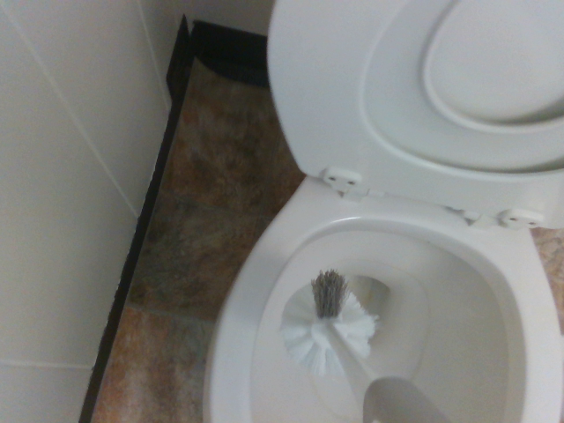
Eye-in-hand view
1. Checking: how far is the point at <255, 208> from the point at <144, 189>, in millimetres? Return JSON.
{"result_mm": 192}
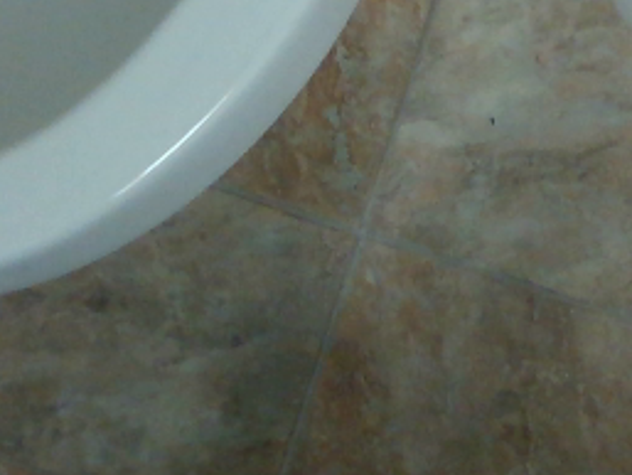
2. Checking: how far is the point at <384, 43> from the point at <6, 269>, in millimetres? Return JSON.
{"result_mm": 418}
